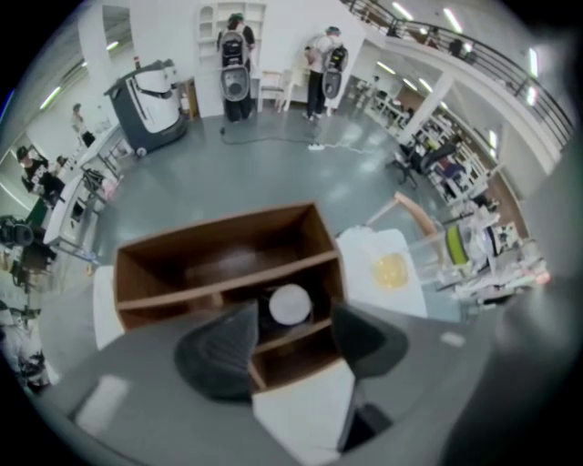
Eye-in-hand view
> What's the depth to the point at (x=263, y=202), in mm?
Close to 1160 mm.
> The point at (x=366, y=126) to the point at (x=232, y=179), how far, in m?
Around 3.35 m, point to point.
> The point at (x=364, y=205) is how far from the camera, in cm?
Depth: 137 cm.
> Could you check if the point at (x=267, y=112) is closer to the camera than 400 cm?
yes
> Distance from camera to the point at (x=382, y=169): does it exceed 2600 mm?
no
